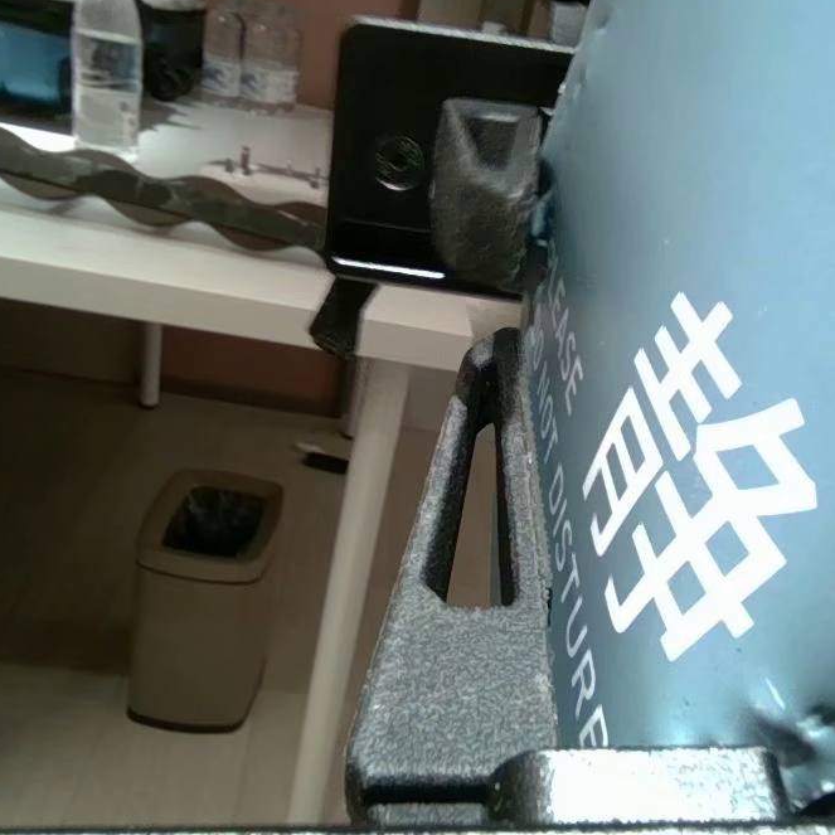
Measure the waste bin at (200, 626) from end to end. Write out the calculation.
Actual size ≈ 35.9 cm
Edge pixels: (191, 729), (214, 471)
Size in the image = sqrt((214 - 191)^2 + (729 - 471)^2) = 259 px
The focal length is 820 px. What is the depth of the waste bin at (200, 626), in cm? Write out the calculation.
Depth = focal length * actual size / size in the image = 820 * 35.9 / 259 = 113.7 cm
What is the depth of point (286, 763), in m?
1.127
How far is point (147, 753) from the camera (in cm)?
108.5
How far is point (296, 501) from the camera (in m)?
1.696
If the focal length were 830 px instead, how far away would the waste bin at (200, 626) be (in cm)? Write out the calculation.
Depth = focal length * actual size / size in the image = 830 * 35.9 / 259 = 115.0 cm
